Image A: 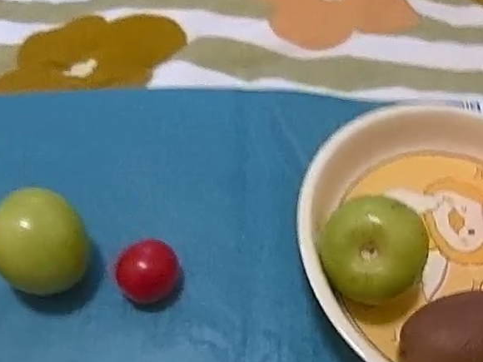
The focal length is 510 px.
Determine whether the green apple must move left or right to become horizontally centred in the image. left
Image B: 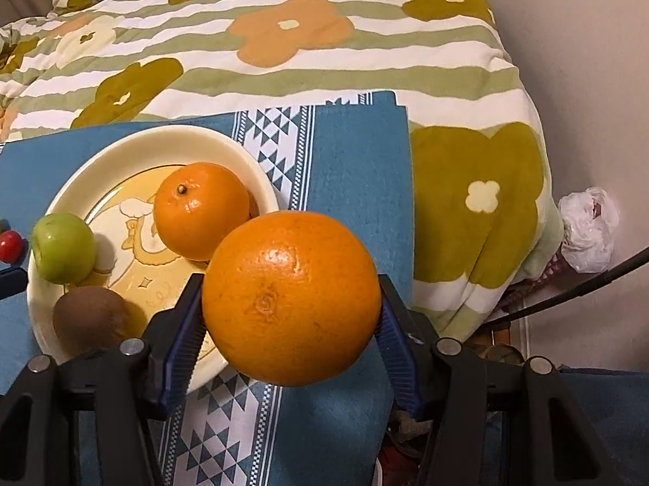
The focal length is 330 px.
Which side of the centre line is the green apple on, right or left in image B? left
